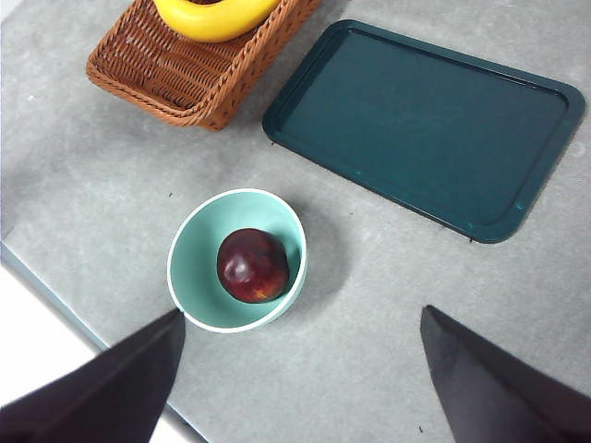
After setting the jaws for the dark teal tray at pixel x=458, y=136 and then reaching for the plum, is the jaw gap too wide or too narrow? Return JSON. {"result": "too wide"}
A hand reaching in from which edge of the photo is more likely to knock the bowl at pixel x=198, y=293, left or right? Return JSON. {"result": "left"}
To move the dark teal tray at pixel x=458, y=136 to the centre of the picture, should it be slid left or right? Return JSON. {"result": "left"}
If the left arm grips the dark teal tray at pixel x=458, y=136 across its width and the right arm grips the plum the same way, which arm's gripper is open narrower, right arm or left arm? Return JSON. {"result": "right arm"}
